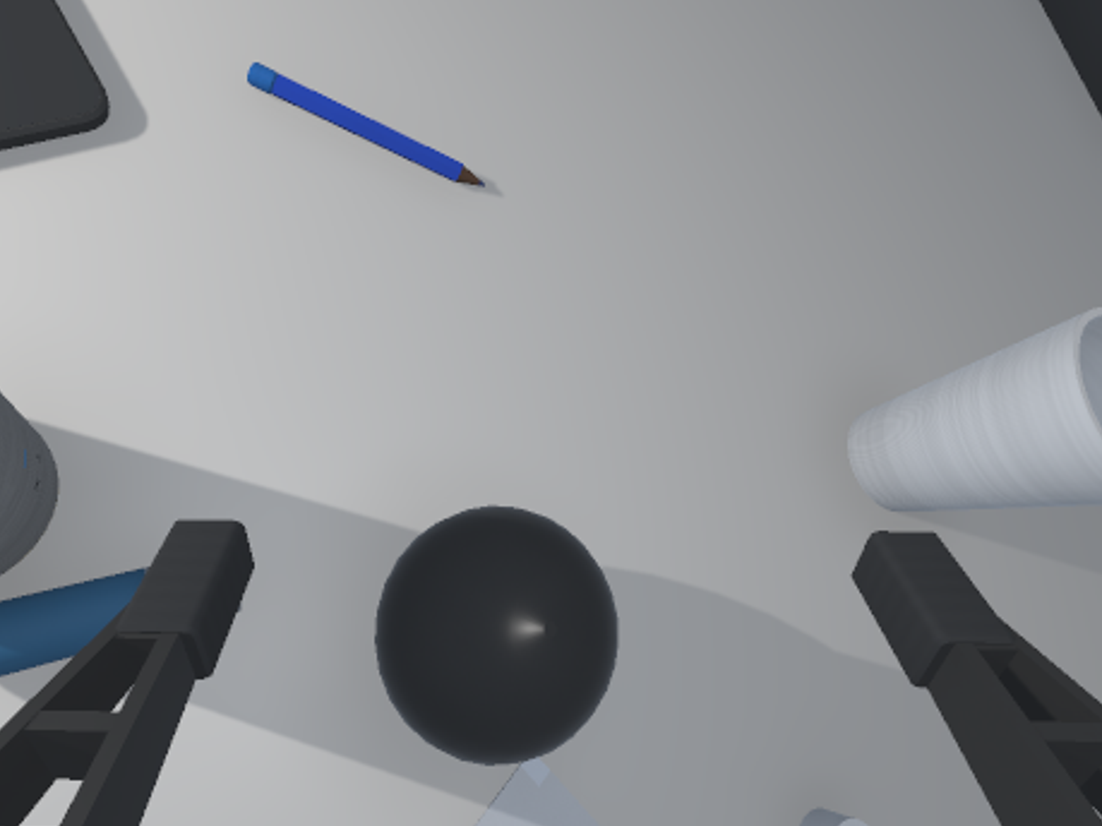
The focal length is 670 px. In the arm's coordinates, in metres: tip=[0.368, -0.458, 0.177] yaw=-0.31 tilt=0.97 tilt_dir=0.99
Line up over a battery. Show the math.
Battery: pixel (34, 627)
Where the gripper would land if lowered vertically: (360, 587)
Error right in the image ≈ -0.083 m
Error up in the image ≈ -0.012 m
Image right, in the arm's axes = (cos(yaw), sin(yaw)) = (cos(-0.31), sin(-0.31)) = (0.952, -0.305)
Image up, in the arm's axes = (-sin(yaw), cos(yaw)) = (0.305, 0.952)
Move = error right · image right + error up · image up = -0.083 · (0.952, -0.305) + (-0.012) · (0.305, 0.952) = (-0.083, 0.014) m
Target = tip + move = (0.368, -0.458) + (-0.083, 0.014) = (0.285, -0.444) m
Distance to move = √((-0.083)² + 0.014²) = 0.084 m
Lined up before moving (within 0.02 m)? 0.084 ≥ 0.02, so no
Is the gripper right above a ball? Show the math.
Ball: pixel (495, 635)
Where the gripper would land if lowered vertically: (360, 587)
Error right in the image ≈ 0.020 m
Error up in the image ≈ -0.013 m
Image right, in the arm's axes = (cos(yaw), sin(yaw)) = (cos(-0.31), sin(-0.31)) = (0.952, -0.305)
Image up, in the arm's axes = (-sin(yaw), cos(yaw)) = (0.305, 0.952)
Move = error right · image right + error up · image up = 0.020 · (0.952, -0.305) + (-0.013) · (0.305, 0.952) = (0.015, -0.018) m
Target = tip + move = (0.368, -0.458) + (0.015, -0.018) = (0.383, -0.476) m
Distance to move = √(0.015² + (-0.018)²) = 0.023 m
Lined up (within 0.02 m)? 0.023 ≥ 0.02, so no
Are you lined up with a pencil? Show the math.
Pencil: pixel (358, 123)
Where the gripper would land if lowered vertically: (360, 587)
Error right in the image ≈ -0.016 m
Error up in the image ≈ 0.172 m
Image right, in the arm's axes = (cos(yaw), sin(yaw)) = (cos(-0.31), sin(-0.31)) = (0.952, -0.305)
Image up, in the arm's axes = (-sin(yaw), cos(yaw)) = (0.305, 0.952)
Move = error right · image right + error up · image up = -0.016 · (0.952, -0.305) + 0.172 · (0.305, 0.952) = (0.037, 0.169) m
Target = tip + move = (0.368, -0.458) + (0.037, 0.169) = (0.405, -0.289) m
Distance to move = √(0.037² + 0.169²) = 0.173 m
Lined up (within 0.02 m)? 0.173 ≥ 0.02, so no
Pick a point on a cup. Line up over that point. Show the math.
Cup: pixel (1002, 428)
Where the gripper would land if lowered vertically: (360, 587)
Error right in the image ≈ 0.220 m
Error up in the image ≈ 0.061 m
Image right, in the arm's axes = (cos(yaw), sin(yaw)) = (cos(-0.31), sin(-0.31)) = (0.952, -0.305)
Image up, in the arm's axes = (-sin(yaw), cos(yaw)) = (0.305, 0.952)
Move = error right · image right + error up · image up = 0.220 · (0.952, -0.305) + 0.061 · (0.305, 0.952) = (0.228, -0.009) m
Target = tip + move = (0.368, -0.458) + (0.228, -0.009) = (0.596, -0.467) m
Distance to move = √(0.228² + (-0.009)²) = 0.228 m
Lined up before moving (within 0.02 m)? 0.228 ≥ 0.02, so no
